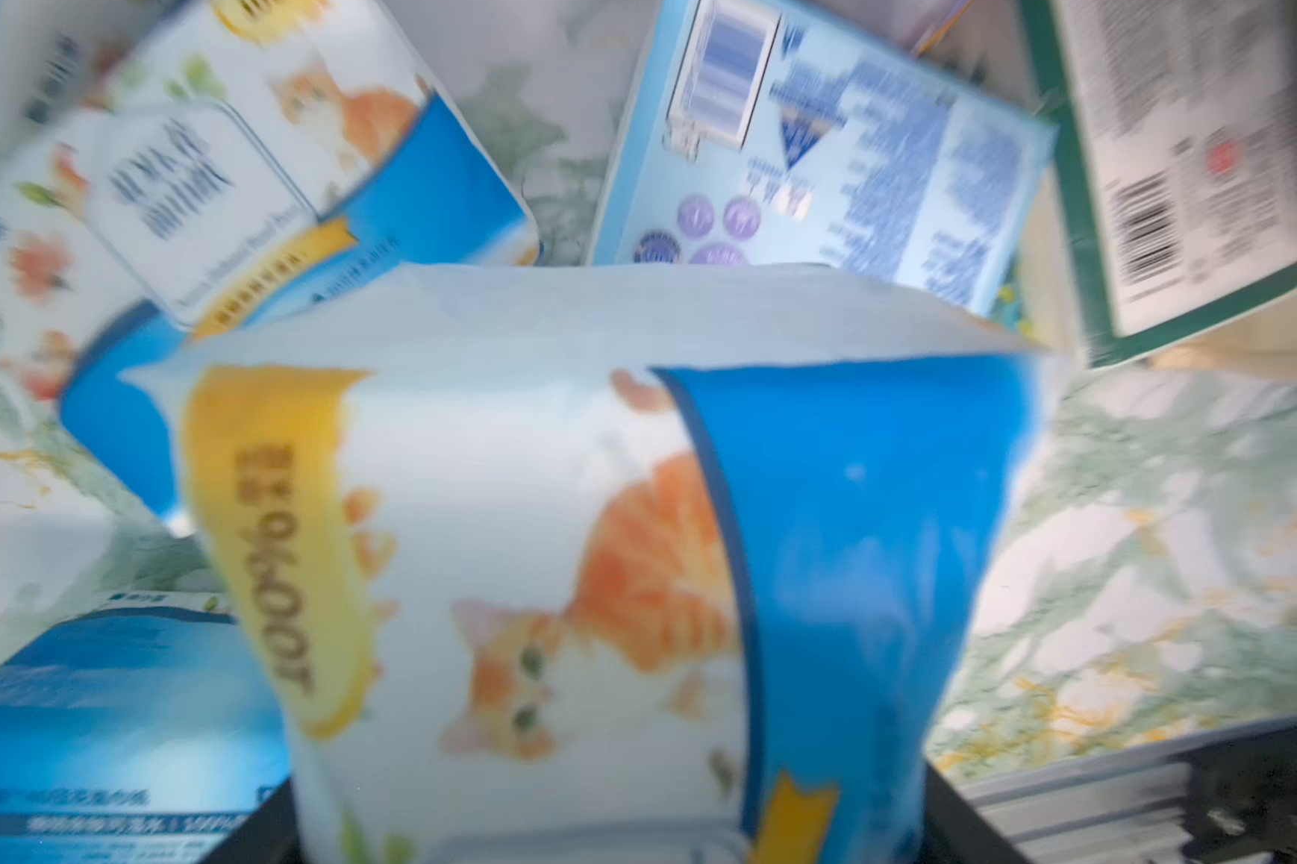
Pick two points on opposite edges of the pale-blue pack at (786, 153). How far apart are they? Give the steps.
Real size ≈ 12.9 cm
Edge pixels: (629, 108), (1023, 222)
Size in the image = √((1023 − 629)² + (222 − 108)²) = 410 px
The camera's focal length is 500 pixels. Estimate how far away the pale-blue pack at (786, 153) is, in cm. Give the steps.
Distance from the camera = focal length × real size ÷ size in the image = 500 × 12.9 ÷ 410 = 15.7 cm
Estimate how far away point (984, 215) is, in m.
0.157
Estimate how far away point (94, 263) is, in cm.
11.6
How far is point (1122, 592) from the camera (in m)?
0.265
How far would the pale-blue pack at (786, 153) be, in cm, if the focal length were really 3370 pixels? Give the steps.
Distance from the camera = focal length × real size ÷ size in the image = 3370 × 12.9 ÷ 410 = 106.0 cm
